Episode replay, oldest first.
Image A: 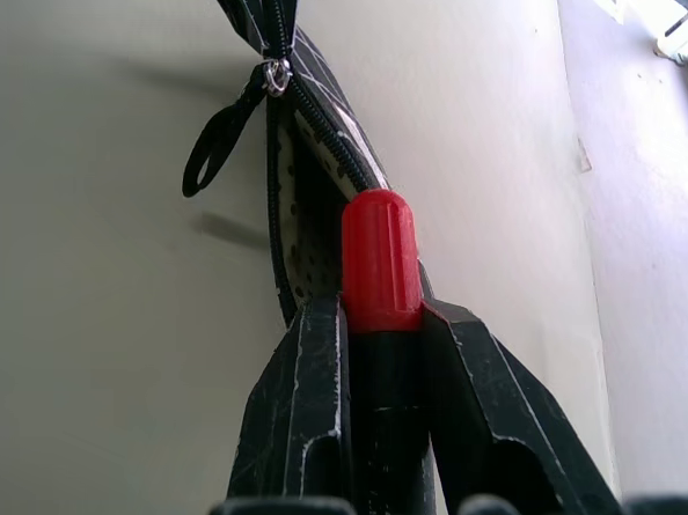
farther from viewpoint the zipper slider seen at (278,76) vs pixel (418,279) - the zipper slider seen at (278,76)
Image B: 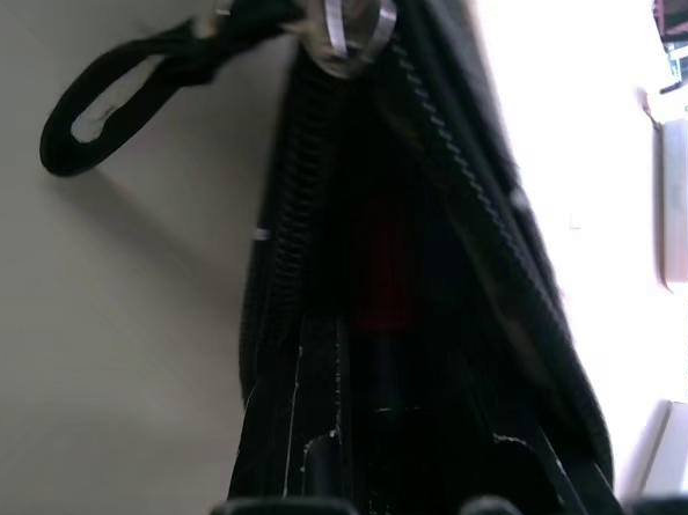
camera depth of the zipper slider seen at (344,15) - 6 cm
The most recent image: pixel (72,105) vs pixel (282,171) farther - pixel (72,105)
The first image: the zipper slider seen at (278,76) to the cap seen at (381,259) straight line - 6 cm
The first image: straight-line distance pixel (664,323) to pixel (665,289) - 3 cm
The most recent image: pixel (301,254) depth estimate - 7 cm
